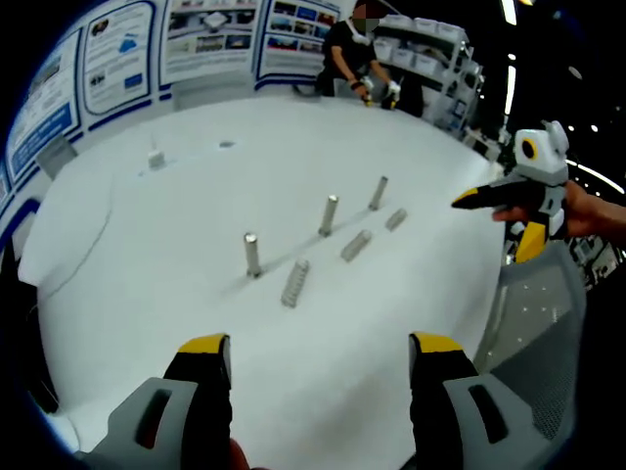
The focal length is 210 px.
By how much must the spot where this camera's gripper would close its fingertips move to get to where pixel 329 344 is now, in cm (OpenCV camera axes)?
(0.8, 3.9, 6.2)

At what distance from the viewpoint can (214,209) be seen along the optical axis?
27.0 centimetres

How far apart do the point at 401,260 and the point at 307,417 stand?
0.218 meters

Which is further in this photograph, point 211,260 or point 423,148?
point 423,148

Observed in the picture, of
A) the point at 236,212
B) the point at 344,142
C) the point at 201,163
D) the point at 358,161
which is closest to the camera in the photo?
the point at 236,212

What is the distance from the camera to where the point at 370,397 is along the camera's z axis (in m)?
0.145

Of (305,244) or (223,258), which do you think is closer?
(223,258)

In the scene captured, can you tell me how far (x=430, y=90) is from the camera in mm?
1690

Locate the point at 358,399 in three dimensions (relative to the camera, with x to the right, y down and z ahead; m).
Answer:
(0.038, 0.142, 0.142)

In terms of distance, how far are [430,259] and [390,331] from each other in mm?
138

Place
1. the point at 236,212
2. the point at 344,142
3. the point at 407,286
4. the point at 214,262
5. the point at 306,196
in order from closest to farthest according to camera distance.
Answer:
the point at 214,262 < the point at 407,286 < the point at 236,212 < the point at 306,196 < the point at 344,142

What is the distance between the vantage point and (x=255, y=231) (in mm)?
255

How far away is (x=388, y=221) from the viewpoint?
0.300 metres

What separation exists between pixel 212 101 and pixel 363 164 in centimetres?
83.7

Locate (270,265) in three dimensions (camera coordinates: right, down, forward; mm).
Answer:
(-51, 29, 226)

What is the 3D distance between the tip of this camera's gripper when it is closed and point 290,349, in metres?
0.071

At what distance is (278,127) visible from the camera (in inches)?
20.81

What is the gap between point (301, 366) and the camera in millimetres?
159

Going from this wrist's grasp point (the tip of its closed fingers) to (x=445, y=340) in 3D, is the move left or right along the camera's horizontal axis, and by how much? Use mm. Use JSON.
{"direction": "right", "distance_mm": 66}

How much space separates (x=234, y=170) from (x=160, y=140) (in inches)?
13.41

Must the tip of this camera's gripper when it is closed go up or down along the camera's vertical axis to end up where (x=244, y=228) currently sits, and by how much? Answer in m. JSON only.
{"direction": "up", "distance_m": 0.073}

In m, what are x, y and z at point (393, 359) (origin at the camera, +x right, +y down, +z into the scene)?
(0.077, 0.119, 0.172)

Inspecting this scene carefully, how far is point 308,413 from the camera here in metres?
0.130

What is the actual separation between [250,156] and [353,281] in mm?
321

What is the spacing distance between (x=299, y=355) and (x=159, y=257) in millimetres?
198

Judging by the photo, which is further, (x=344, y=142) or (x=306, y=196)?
(x=344, y=142)

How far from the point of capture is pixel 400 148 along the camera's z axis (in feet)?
1.963
